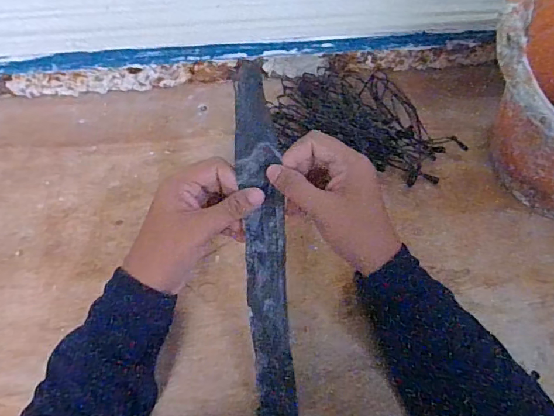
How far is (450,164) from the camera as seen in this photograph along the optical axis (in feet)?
1.527

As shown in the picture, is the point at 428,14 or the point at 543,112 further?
the point at 428,14

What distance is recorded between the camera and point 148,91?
1.724 feet

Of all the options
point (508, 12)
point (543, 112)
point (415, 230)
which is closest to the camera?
point (543, 112)

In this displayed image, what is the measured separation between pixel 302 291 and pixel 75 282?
0.207 metres

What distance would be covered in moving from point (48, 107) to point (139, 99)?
0.321ft

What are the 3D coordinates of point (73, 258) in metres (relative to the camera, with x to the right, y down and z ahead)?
(-0.187, 0.046, 0.439)

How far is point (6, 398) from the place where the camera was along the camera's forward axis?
15.27 inches

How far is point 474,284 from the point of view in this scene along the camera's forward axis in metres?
0.408

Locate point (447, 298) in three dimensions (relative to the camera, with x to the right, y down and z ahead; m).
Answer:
(0.145, 0.075, 0.370)

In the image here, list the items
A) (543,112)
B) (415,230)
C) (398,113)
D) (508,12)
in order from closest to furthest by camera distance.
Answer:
(543,112) < (508,12) < (415,230) < (398,113)

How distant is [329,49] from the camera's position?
1.554 feet

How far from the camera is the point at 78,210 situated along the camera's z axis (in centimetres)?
46.1

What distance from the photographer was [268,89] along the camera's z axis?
0.517 meters

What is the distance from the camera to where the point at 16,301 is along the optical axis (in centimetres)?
42.3

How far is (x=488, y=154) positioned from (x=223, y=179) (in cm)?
30.2

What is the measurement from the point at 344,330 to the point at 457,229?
0.510 ft

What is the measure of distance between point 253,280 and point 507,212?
0.282 m

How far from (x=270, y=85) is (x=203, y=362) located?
30.5 centimetres

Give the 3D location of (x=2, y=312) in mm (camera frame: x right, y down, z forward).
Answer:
(-237, 89, 419)

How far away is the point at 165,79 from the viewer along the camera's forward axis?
0.516 meters

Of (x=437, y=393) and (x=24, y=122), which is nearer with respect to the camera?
(x=437, y=393)

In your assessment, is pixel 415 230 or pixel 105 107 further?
pixel 105 107
